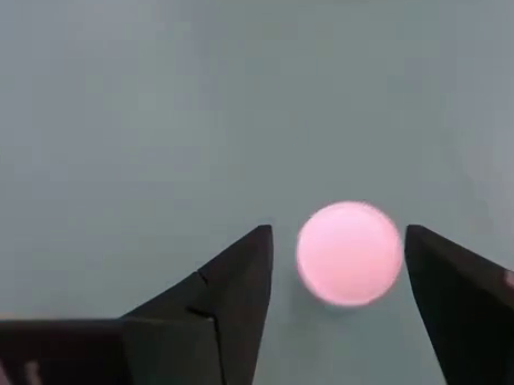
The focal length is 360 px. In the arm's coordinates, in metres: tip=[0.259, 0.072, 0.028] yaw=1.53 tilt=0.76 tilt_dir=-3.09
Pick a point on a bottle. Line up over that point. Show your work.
Bottle: pixel (348, 253)
Going straight down, the gripper lands at: (347, 245)
Offset right in the picture: about -0.001 m
Offset up in the picture: about -0.006 m
Picture right, in the arm's axes = (cos(yaw), sin(yaw)) = (cos(1.53), sin(1.53)) = (0.041, 0.999)
Picture up, in the arm's axes = (-sin(yaw), cos(yaw)) = (-0.999, 0.041)
Move = offset right * picture right + offset up * picture up = -0.001 * (0.041, 0.999) + (-0.006) * (-0.999, 0.041) = (0.006, -0.001) m
Goal = tip + move = (0.259, 0.072) + (0.006, -0.001) = (0.265, 0.071) m
Length of the move = sqrt(0.006^2 + (-0.001)^2) = 0.006 m
Lined up already (within 0.02 m)? 0.006 < 0.02, so yes
